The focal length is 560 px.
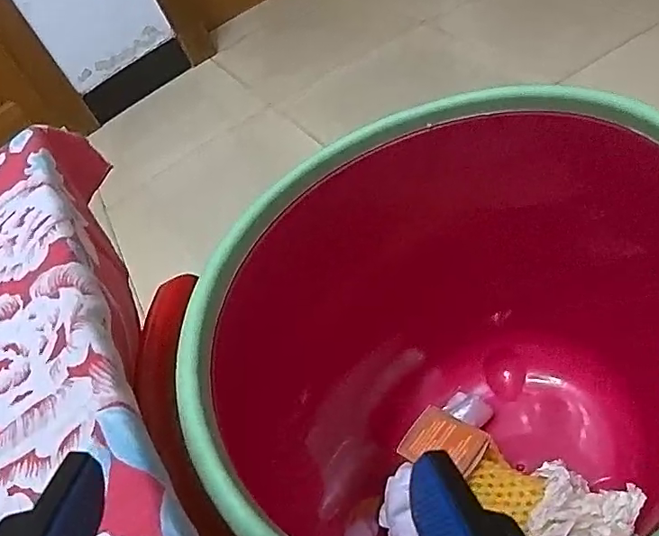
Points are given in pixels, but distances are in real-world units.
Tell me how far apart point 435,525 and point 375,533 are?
0.257 m

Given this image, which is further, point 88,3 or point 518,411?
point 88,3

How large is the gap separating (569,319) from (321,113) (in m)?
1.024

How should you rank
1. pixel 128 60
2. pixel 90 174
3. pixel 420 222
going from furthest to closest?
pixel 128 60 > pixel 90 174 > pixel 420 222

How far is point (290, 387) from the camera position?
30.1cm

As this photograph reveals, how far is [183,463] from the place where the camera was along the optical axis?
0.204 meters

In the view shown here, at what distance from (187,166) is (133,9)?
2.047 feet

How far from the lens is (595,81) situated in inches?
42.67

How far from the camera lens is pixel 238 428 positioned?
234 millimetres

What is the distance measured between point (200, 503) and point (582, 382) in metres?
0.310

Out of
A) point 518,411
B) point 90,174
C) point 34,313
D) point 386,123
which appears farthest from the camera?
point 90,174

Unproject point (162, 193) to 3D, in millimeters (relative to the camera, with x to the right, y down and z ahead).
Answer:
(-395, -183, 1278)

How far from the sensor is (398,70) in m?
1.312

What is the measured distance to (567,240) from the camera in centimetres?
30.5

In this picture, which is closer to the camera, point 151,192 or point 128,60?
point 151,192

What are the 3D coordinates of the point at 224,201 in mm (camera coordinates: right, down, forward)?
(-223, -144, 1176)

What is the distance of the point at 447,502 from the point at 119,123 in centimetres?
173.4

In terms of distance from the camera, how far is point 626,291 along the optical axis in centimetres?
29.1

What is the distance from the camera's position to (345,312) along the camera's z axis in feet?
1.092

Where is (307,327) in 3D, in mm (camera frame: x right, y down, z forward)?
(-12, 33, 309)

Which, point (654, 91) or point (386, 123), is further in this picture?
point (654, 91)

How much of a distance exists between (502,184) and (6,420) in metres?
0.273

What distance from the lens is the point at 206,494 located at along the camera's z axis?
0.612 feet
